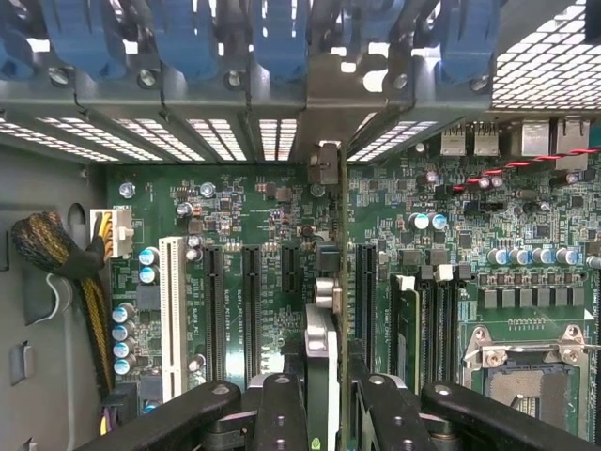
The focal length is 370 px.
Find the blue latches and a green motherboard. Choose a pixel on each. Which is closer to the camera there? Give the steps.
Blue latches: at (272, 38), depth ~ 7.8 cm
Green motherboard: at (253, 216), depth ~ 20.1 cm
Compare the depths: 7.8 < 20.1
Closer to the camera: blue latches
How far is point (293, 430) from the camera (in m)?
0.078
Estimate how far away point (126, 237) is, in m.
0.185
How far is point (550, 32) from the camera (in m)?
0.098
